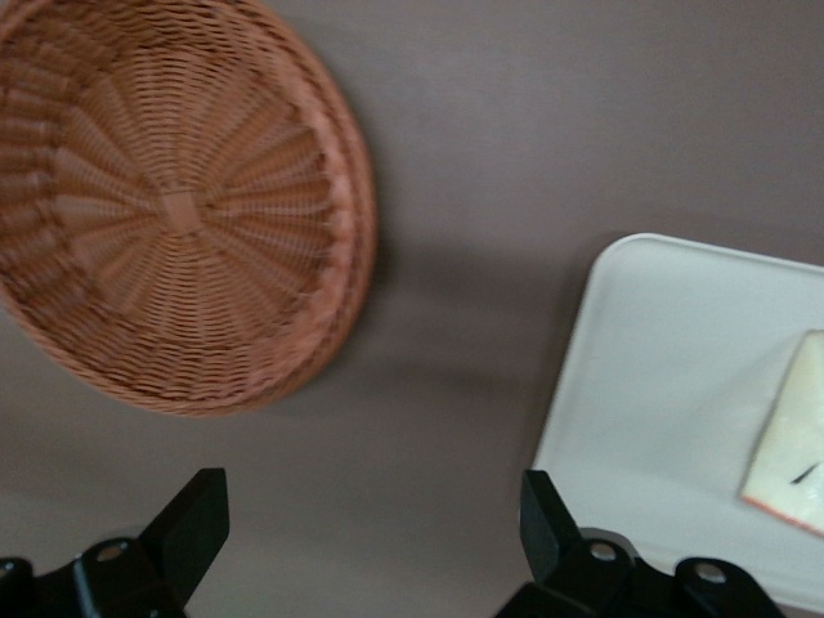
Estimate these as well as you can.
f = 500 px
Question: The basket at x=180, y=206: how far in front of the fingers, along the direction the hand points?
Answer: 0.223 meters.

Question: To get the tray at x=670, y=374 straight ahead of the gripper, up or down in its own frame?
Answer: Down.

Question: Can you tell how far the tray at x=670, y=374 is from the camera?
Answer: 0.370 meters.

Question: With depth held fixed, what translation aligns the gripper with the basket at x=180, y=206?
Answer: Left by 0.160 meters; up by 0.097 meters.

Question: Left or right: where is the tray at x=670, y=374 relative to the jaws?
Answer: Right.

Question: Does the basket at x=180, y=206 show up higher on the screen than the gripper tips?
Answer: Yes.

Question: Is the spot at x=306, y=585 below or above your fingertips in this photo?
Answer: Below.

